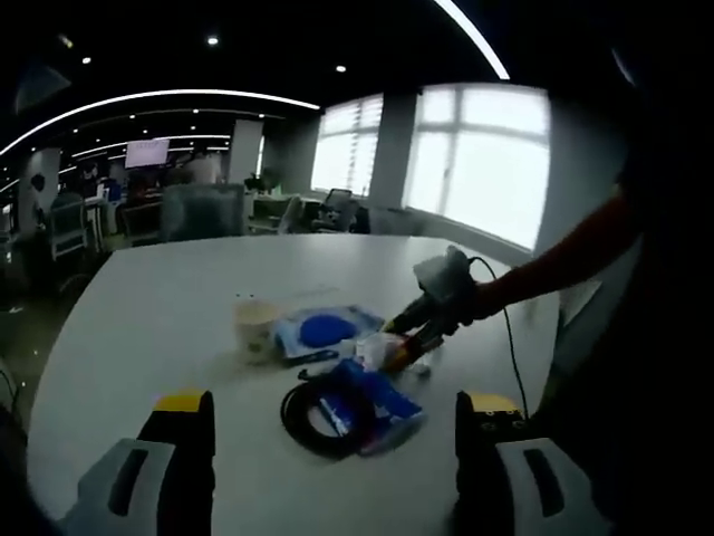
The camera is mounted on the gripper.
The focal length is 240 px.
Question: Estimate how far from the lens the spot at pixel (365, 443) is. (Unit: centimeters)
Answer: 23.1

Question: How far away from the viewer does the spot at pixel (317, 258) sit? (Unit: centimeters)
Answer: 79.3

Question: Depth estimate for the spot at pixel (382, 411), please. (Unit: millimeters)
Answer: 262

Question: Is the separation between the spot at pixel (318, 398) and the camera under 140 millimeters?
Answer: No.

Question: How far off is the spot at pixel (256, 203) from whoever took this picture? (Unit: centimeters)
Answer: 290.5

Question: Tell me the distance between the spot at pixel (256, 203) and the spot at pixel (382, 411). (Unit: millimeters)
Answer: 3175

